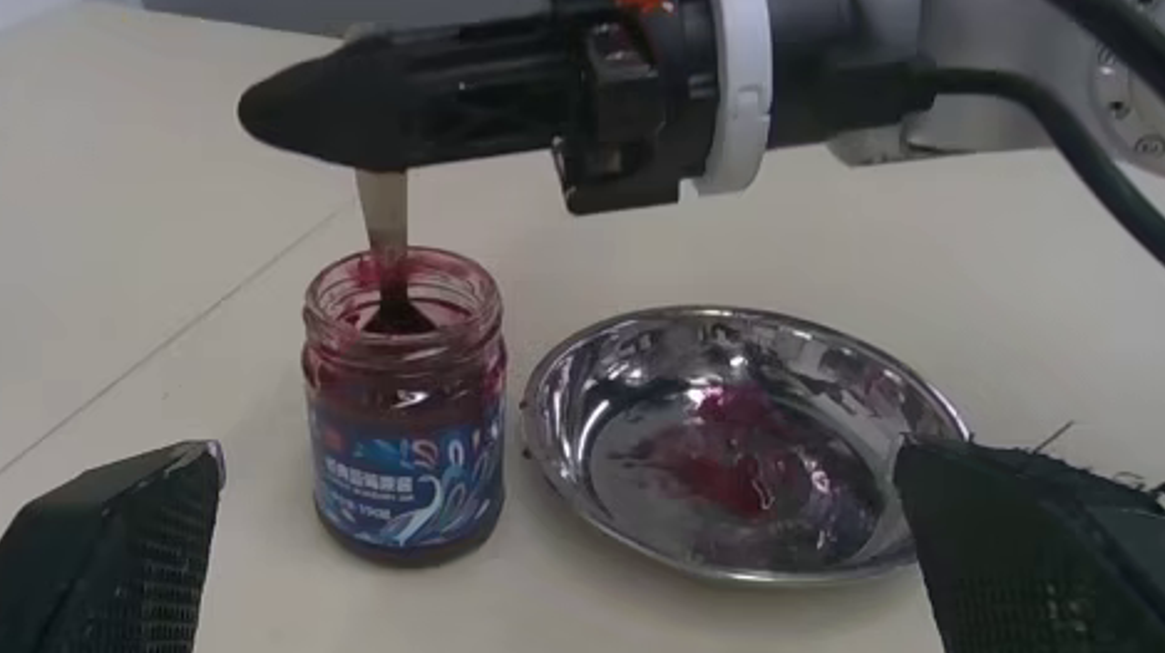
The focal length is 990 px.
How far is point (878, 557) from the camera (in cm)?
27.0
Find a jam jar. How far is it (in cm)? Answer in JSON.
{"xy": [406, 405], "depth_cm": 24.8}
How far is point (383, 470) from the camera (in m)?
0.258
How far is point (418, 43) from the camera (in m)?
0.220
